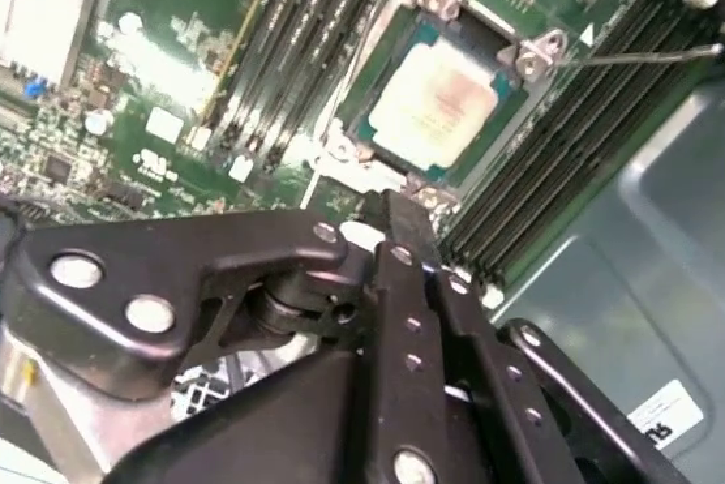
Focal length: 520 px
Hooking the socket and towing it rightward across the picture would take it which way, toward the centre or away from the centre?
away from the centre
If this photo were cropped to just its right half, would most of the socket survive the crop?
yes
